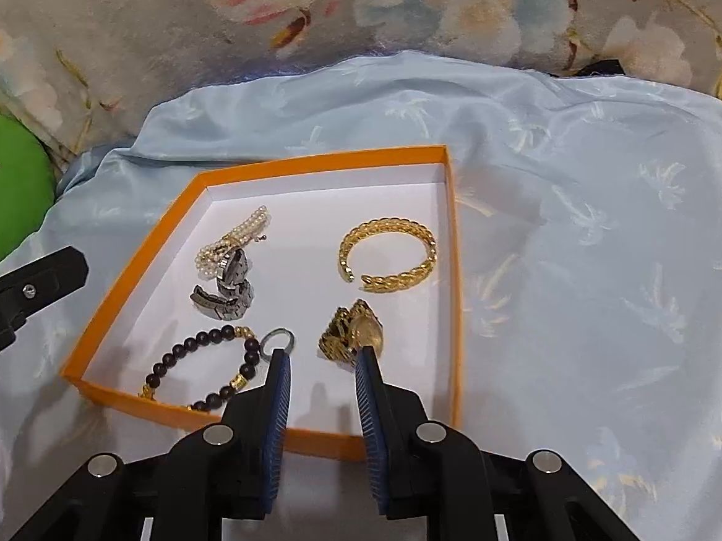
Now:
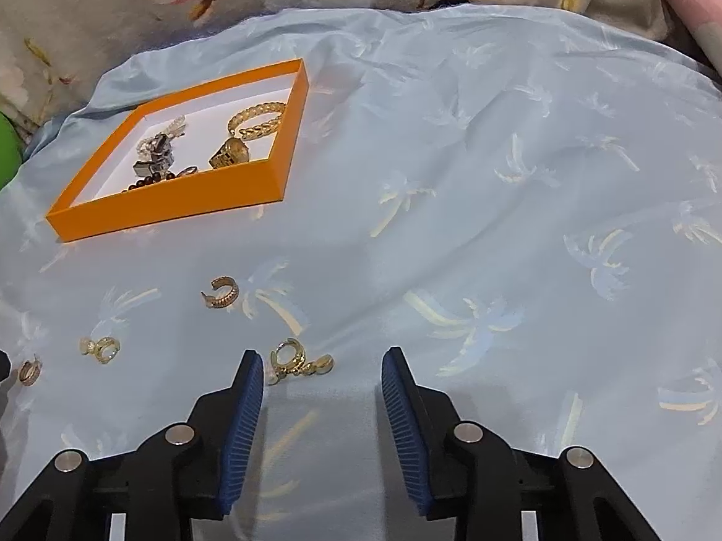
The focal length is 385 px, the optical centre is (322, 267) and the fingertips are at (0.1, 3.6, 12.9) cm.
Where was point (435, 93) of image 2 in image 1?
[633, 248]
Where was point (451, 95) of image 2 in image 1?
[654, 258]
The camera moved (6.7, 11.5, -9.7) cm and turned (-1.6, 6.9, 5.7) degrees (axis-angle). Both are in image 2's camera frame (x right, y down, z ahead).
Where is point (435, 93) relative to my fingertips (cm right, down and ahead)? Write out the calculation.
Same point in image 1: (633, 248)
Lens distortion: too large to triangulate
Depth: about 29.3 cm
Right of the camera: about 9.6 cm
Down from the camera: about -14.8 cm
From the fingertips = (right, down, depth) - fingertips = (9.6, -14.8, 29.3) - (0.1, 3.6, 12.9) = (9.5, -18.4, 16.4) cm
Between the fingers? no
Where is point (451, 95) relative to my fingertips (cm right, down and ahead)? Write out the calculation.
Same point in image 1: (654, 258)
Lens distortion: too large to triangulate
Depth: about 28.5 cm
Right of the camera: about 10.8 cm
Down from the camera: about -14.3 cm
From the fingertips = (right, down, depth) - fingertips = (10.8, -14.3, 28.5) - (0.1, 3.6, 12.9) = (10.7, -17.9, 15.6) cm
Between the fingers? no
